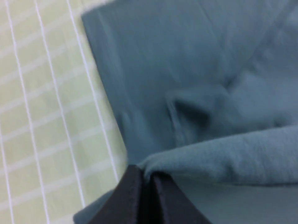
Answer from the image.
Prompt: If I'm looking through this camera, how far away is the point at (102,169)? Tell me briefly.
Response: In this image, the depth of the point at (102,169) is roughly 30.8 centimeters.

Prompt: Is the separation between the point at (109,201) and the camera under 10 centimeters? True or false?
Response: true

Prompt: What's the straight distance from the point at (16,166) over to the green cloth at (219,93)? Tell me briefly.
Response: From the point at (16,166) to the green cloth at (219,93) it is 25.7 centimeters.

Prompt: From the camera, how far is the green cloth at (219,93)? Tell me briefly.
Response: From the lens, the green cloth at (219,93) is about 29.3 centimeters away.

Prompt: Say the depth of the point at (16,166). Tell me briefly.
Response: From the viewpoint of this photo, the point at (16,166) is 34.1 centimeters away.

